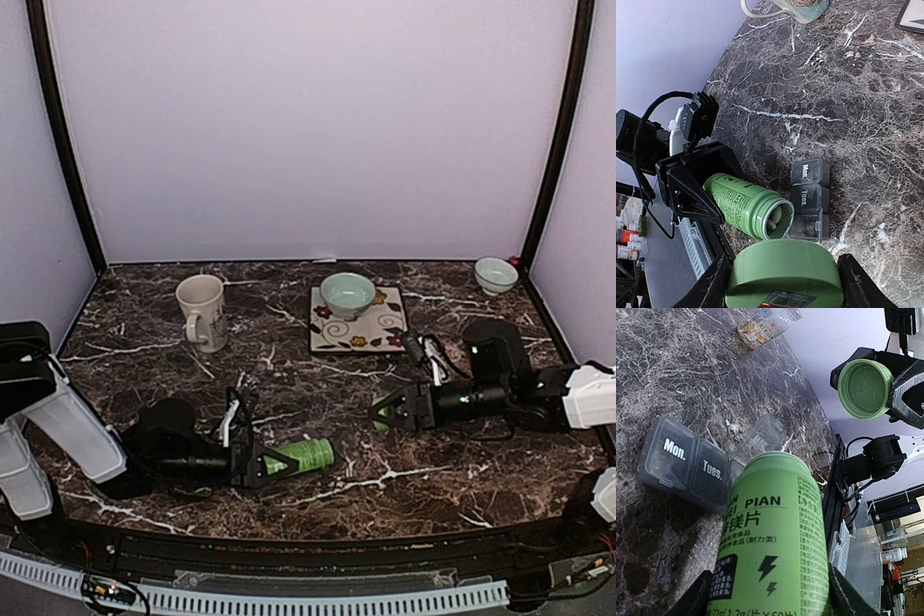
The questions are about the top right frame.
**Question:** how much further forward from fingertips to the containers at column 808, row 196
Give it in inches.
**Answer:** 4.5 in

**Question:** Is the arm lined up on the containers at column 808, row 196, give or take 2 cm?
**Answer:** no

